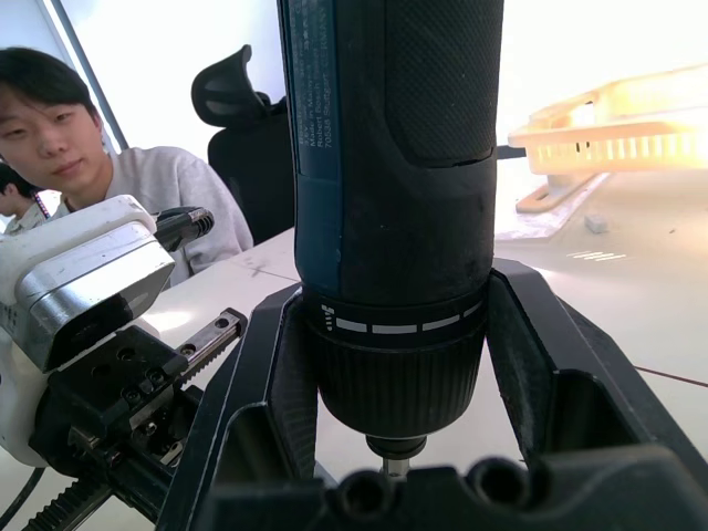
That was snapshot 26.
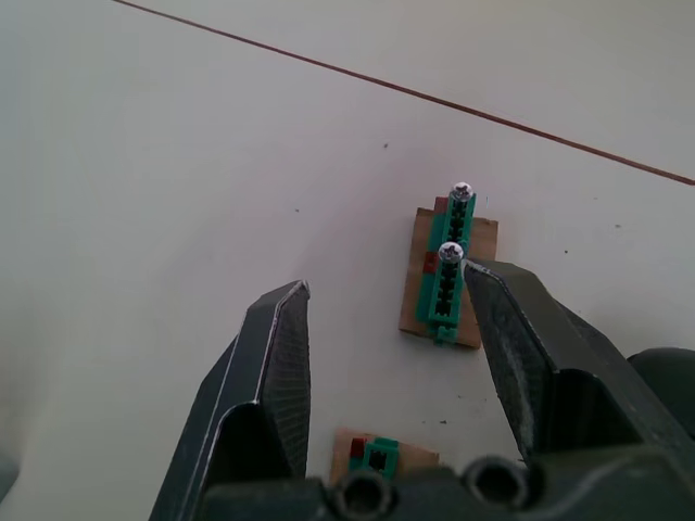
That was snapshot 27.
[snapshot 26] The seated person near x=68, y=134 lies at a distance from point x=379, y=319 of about 0.93 meters.
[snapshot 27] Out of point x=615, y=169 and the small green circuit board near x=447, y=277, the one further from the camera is point x=615, y=169.
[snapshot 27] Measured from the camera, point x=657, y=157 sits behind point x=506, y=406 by 0.07 meters.
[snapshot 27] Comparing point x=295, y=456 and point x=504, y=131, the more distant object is point x=504, y=131.
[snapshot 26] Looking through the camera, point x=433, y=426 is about 0.09 meters away.
